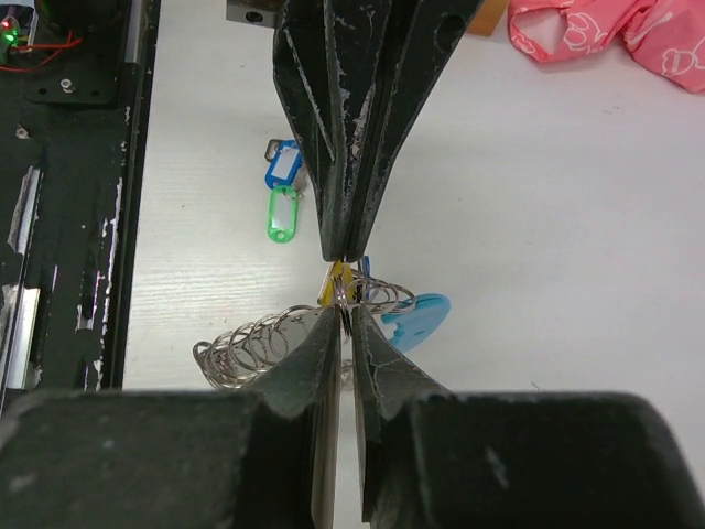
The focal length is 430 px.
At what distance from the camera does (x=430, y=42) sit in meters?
0.12

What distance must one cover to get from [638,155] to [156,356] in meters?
0.47

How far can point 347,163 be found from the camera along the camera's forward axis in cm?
13.0

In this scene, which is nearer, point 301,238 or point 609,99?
point 301,238

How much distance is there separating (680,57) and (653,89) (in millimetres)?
34

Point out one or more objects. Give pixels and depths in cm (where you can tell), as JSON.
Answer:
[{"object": "green label tag", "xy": [283, 212], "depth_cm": 35.0}, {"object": "stretched wire coil", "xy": [247, 347]}, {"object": "blue label tag", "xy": [284, 165], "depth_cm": 36.0}]

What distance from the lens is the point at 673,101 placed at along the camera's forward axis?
0.46 meters

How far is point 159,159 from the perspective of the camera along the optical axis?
35.4 centimetres

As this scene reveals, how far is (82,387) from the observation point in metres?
0.29

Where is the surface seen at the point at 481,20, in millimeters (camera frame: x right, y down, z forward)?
(130, -247, 429)

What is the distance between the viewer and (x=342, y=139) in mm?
126

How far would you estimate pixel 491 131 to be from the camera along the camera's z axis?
40.8 cm

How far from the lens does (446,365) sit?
330 millimetres

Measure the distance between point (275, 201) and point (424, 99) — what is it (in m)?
0.24

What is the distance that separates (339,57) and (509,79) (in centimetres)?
38.2

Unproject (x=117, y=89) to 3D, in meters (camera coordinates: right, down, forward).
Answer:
(-0.199, -0.149, 0.361)

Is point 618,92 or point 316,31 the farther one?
point 618,92

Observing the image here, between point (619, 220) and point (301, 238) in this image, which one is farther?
point (619, 220)
